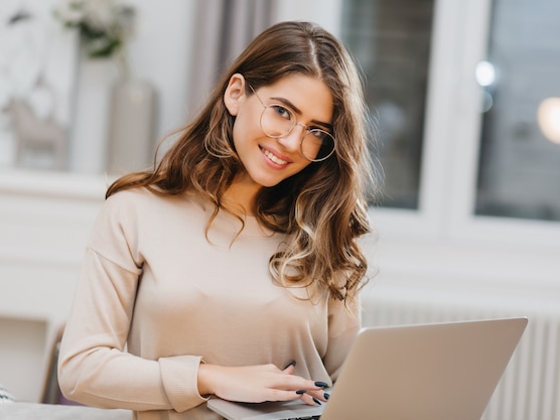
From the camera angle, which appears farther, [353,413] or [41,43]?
[41,43]

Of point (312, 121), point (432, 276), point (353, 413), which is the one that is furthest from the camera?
point (432, 276)

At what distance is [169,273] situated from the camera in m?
1.62

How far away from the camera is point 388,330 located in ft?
4.10

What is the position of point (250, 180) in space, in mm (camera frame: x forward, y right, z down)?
(1782, -60, -59)

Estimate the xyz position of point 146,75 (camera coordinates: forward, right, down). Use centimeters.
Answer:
(355, -54, -55)

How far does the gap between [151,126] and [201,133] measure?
1.69 metres

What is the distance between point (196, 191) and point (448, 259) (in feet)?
6.45

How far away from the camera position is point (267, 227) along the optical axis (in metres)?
1.80

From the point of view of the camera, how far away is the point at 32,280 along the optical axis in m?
3.28

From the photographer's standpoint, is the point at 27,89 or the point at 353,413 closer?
the point at 353,413

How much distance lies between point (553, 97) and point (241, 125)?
2244 millimetres

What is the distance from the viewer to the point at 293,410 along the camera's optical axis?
151 centimetres

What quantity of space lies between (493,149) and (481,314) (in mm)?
732

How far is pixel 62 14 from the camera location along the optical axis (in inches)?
133

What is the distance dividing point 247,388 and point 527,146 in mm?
2441

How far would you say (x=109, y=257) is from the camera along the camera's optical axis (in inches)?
63.2

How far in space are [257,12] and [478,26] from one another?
0.91m

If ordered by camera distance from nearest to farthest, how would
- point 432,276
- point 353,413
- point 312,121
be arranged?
point 353,413, point 312,121, point 432,276

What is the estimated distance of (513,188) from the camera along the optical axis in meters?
3.63

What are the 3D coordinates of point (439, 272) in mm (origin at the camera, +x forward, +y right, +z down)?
(3397, 619, 242)

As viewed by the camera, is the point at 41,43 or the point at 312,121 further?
the point at 41,43

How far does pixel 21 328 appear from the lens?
11.4 feet
